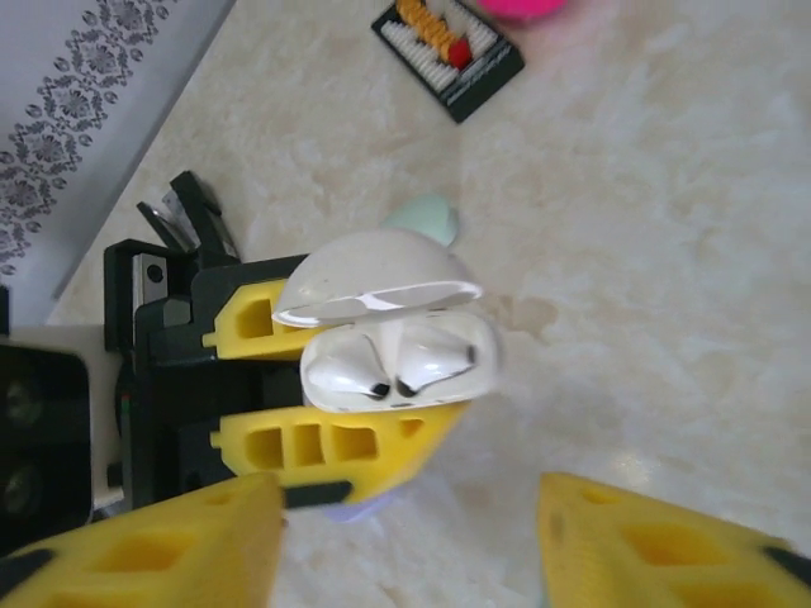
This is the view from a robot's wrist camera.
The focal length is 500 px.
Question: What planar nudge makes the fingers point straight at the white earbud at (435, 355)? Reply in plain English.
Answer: To aim the arm at the white earbud at (435, 355), jog it 0.6 centimetres right and 1.7 centimetres up.

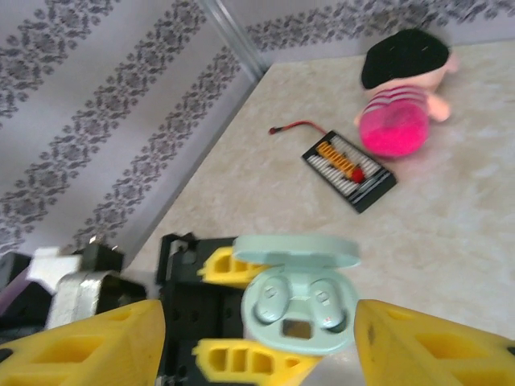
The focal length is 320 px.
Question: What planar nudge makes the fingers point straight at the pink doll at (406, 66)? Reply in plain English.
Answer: To aim the arm at the pink doll, jog it 19.7 centimetres right and 4.7 centimetres up.

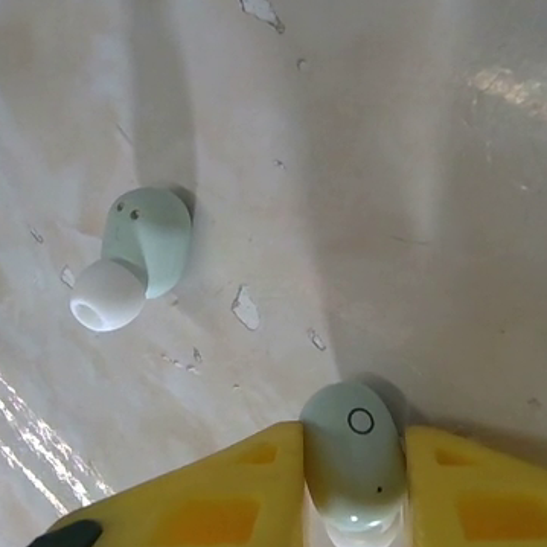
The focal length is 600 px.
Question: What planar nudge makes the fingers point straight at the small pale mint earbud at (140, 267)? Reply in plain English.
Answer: To aim the arm at the small pale mint earbud at (140, 267), jog it 3.8 centimetres left and 2.0 centimetres up.

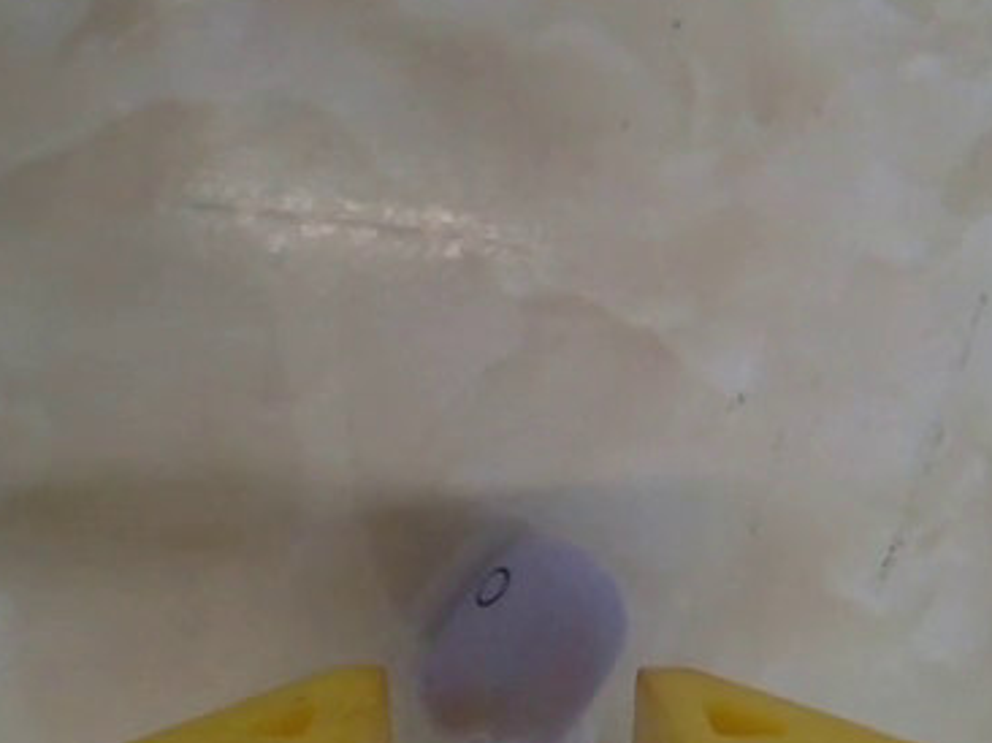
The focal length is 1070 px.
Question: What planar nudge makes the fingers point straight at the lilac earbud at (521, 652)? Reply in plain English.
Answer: To aim the arm at the lilac earbud at (521, 652), jog it 0.1 centimetres right and 0.5 centimetres up.

